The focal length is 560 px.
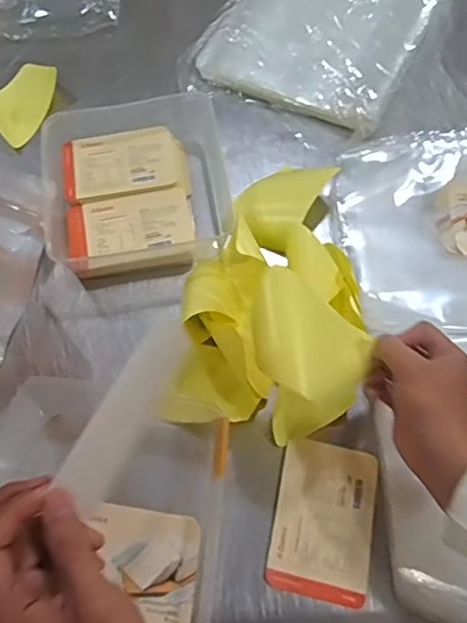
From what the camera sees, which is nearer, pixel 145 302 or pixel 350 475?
pixel 350 475

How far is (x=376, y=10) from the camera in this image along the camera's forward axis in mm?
723

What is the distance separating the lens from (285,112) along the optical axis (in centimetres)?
69.4

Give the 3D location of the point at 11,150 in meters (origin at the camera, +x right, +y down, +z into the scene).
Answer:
(-0.282, -0.205, 0.683)

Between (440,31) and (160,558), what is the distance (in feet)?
2.373

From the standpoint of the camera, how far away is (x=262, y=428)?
1.817ft

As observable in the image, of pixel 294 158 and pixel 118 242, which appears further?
pixel 294 158

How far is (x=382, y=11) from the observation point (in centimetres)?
72.5

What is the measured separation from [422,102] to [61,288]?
1.647ft

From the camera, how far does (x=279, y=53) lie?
621 millimetres

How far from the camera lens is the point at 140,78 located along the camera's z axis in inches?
28.08

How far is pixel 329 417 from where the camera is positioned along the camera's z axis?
554 millimetres

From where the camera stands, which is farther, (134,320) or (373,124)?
(373,124)

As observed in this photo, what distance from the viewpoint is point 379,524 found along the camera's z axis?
1.715ft

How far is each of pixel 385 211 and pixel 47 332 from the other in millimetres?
393

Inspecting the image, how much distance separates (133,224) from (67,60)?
284 mm

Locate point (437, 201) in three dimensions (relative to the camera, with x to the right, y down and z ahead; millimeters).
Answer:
(225, -123, 643)

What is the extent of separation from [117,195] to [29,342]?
191mm

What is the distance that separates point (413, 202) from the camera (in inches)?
25.02

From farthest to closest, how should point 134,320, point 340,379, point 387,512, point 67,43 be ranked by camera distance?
point 67,43, point 134,320, point 387,512, point 340,379

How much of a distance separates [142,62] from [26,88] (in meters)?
0.156

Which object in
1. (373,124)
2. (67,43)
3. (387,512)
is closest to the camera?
(387,512)

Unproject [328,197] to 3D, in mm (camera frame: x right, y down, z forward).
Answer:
(107, -132, 652)
